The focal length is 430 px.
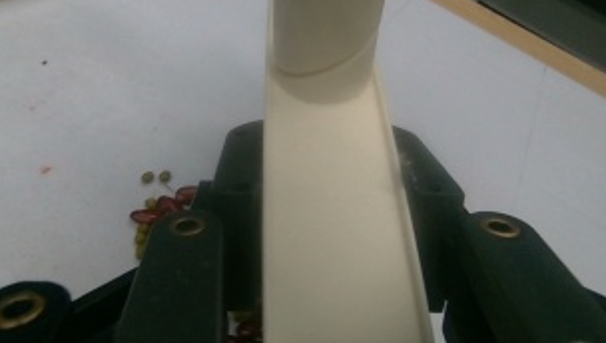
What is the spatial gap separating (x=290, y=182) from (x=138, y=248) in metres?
0.094

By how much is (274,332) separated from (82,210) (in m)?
0.119

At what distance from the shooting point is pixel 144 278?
0.198ft

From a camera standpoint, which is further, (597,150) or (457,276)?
(597,150)

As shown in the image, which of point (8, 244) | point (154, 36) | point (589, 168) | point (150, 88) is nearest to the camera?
point (8, 244)

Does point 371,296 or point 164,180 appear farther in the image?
point 164,180

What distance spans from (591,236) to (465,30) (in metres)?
0.184

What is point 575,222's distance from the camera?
9.63 inches

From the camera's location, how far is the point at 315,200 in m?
0.083

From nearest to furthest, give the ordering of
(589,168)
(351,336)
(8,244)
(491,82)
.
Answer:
(351,336) → (8,244) → (589,168) → (491,82)

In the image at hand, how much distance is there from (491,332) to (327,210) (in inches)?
1.28

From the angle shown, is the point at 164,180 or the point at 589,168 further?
the point at 589,168

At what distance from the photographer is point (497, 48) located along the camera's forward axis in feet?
1.130

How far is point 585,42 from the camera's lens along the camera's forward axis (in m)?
1.495

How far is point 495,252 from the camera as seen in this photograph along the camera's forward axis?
6.8 cm

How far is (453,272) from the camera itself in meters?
0.076

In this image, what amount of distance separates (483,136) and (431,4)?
149 millimetres

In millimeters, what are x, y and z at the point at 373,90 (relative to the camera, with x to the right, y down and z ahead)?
(16, -19, 100)

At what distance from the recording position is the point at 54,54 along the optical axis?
7.87 inches

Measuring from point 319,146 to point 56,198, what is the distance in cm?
11.8

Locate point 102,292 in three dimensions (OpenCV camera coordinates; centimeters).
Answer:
(-3.2, 1.9, 6.8)

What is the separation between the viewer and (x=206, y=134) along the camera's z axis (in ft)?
0.655

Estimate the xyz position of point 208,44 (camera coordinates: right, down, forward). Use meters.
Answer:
(-0.054, -0.072, 0.240)
